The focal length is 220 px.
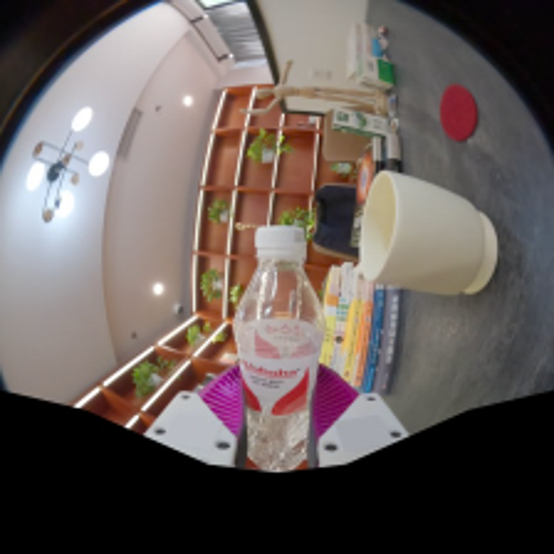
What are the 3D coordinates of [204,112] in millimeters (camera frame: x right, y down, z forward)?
(-952, -2108, 2047)

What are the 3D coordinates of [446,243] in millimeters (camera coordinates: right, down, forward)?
(106, -21, 104)

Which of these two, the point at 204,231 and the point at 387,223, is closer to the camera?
the point at 387,223

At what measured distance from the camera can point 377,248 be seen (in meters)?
0.181

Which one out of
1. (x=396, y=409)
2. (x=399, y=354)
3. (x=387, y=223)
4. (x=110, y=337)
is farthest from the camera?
(x=110, y=337)

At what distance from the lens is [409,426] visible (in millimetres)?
171

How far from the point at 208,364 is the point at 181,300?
1.108 metres

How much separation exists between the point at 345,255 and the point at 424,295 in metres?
0.819

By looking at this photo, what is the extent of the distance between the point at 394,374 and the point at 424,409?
0.105 metres

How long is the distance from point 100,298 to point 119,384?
2.607 feet

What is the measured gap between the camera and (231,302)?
104.72 inches

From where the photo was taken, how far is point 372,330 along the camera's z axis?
312 mm

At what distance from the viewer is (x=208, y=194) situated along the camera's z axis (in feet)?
8.011

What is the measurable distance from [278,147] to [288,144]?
0.786 feet

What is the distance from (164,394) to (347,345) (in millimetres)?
1622

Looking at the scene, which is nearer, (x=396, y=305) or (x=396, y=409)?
(x=396, y=409)

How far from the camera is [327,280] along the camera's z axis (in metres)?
0.443

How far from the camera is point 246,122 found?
84.01 inches

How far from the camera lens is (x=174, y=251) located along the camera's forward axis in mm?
2290

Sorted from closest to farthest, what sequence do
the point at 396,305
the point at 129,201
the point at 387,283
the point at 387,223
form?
the point at 387,283 < the point at 387,223 < the point at 396,305 < the point at 129,201

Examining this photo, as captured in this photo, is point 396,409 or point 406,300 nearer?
point 396,409

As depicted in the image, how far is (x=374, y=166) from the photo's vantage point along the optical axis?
358 millimetres

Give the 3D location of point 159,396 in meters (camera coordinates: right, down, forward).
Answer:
(-0.899, 0.915, 1.261)
